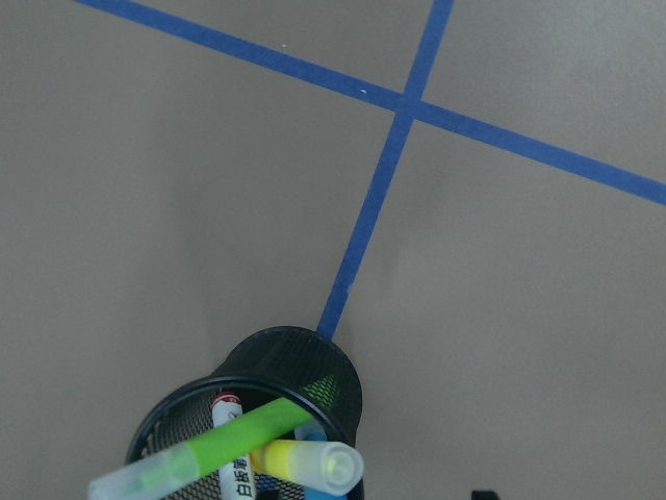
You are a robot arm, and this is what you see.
distance camera the point at (470, 195)
(Unit: meters) Roughly is fine. Format: JSON -> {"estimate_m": 0.26}
Along the viewing direction, how far away is the point at (661, 52)? (Unit: meters) Roughly is fine. Format: JSON -> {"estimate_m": 0.24}
How much distance separates the camera from the point at (172, 221)? (Unit: meters) Roughly is fine. Format: JSON -> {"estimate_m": 0.27}
What distance is there between the point at (59, 485) and the point at (470, 195)? (Unit: meters) Roughly is fine. Format: JSON -> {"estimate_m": 0.29}
